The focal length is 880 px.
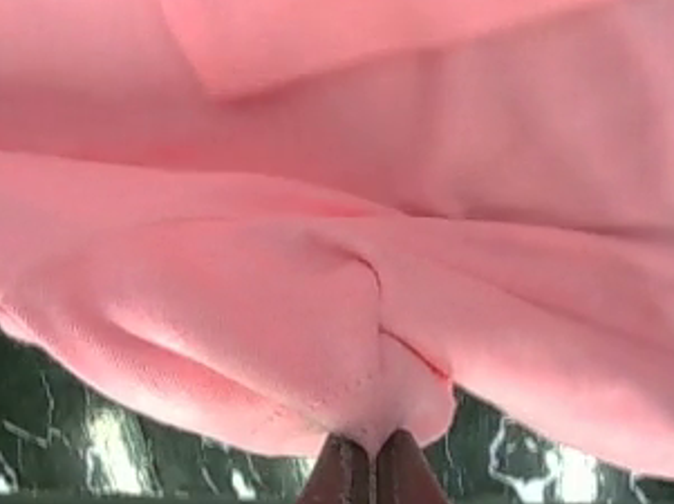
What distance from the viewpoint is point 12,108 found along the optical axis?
235mm

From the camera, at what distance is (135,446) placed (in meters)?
0.319

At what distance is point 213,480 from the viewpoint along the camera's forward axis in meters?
0.320

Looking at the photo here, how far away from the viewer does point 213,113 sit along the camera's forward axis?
0.226 metres

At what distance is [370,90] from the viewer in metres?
0.218

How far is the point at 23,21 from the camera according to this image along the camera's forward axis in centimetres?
22.5

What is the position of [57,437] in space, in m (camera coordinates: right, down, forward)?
(-0.103, 0.069, 0.325)

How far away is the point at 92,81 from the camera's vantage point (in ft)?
0.750

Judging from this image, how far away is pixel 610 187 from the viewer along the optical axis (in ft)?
0.688

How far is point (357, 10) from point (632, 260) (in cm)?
8.8

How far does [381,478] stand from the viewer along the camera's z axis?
0.115 metres

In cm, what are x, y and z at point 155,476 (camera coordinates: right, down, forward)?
(-6.8, 8.4, 32.6)

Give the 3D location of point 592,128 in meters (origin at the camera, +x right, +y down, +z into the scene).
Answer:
(0.061, -0.029, 0.208)
